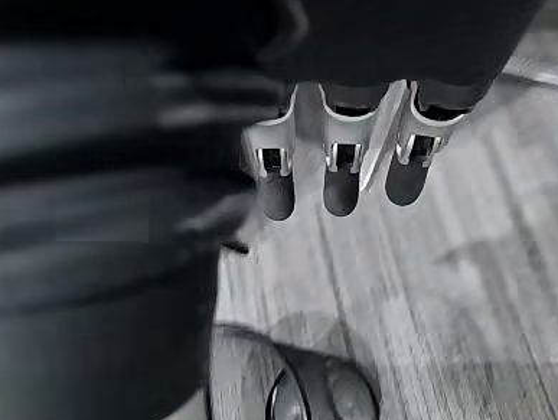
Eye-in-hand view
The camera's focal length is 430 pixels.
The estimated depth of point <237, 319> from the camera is 74.1 cm.
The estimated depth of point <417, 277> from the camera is 60.2 cm.
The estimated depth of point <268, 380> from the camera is 66.1 cm.
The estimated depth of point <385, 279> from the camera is 62.7 cm.
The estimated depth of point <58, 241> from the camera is 5.3 cm.
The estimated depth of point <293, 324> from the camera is 68.5 cm.
